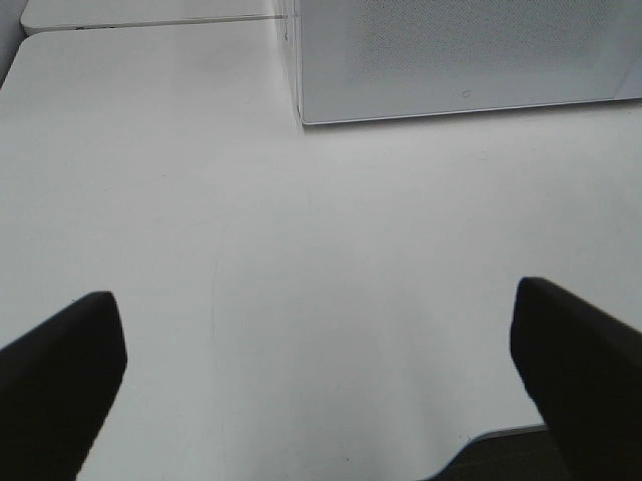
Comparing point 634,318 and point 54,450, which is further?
point 634,318

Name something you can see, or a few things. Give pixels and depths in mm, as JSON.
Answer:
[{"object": "microwave", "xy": [451, 51], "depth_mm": 478}]

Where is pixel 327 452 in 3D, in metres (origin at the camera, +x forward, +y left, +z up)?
(0.331, -0.006, -0.155)

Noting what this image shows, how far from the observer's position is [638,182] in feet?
1.595

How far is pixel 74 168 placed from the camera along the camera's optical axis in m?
0.506

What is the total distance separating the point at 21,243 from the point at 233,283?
19.7cm

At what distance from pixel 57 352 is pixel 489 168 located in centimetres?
46.9

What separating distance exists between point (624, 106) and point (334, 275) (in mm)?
398

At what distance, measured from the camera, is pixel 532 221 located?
17.95 inches

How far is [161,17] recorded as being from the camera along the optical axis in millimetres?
696

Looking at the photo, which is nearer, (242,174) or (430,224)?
(430,224)

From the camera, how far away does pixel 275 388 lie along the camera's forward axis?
35.9 centimetres

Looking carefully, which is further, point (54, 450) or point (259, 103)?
point (259, 103)

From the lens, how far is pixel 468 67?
495 millimetres

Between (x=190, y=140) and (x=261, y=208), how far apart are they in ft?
0.422

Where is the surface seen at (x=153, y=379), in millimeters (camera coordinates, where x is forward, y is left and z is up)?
(364, 120, -117)

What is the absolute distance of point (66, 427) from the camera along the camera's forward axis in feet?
0.315

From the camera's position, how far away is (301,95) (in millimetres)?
500
